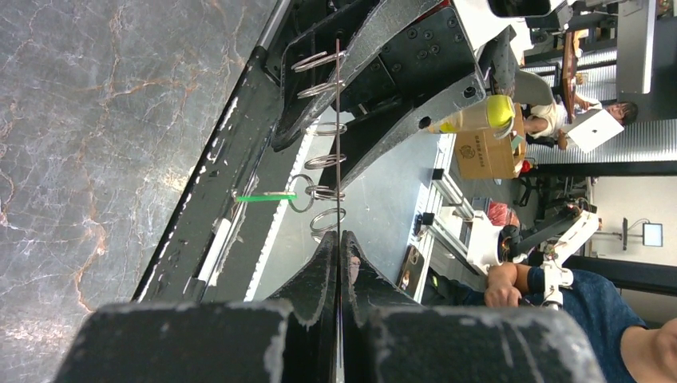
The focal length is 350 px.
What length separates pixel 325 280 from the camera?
0.090 m

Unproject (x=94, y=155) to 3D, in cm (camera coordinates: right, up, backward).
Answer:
(-21.1, 3.1, -29.0)

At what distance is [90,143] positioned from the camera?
0.288 meters

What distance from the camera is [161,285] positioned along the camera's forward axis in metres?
0.335

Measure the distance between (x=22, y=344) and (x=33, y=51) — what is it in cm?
22.1

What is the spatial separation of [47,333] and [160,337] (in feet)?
1.100

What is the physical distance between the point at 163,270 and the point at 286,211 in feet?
0.542

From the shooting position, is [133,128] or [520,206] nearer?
[133,128]

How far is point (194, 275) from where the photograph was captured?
1.183ft

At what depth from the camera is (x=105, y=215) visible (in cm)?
29.7

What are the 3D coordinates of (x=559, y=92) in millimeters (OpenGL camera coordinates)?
(1837, 859, -2921)

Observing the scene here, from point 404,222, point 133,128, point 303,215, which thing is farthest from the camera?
point 404,222

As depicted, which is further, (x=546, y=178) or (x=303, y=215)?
(x=546, y=178)

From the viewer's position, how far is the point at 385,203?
64.9 cm

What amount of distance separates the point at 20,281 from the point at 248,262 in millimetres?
202

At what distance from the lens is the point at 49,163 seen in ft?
0.875

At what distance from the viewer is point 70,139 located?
0.277m
